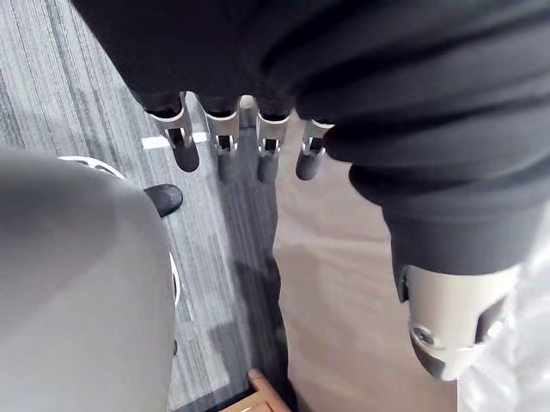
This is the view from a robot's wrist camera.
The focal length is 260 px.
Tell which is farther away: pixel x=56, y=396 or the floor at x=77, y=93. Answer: the floor at x=77, y=93
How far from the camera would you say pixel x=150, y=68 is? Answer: 7.6 cm
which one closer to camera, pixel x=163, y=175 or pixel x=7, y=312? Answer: pixel x=7, y=312
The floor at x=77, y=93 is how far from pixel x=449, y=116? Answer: 67.3 cm
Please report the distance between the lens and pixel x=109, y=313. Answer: 13.4 cm
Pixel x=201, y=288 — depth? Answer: 63.4 cm
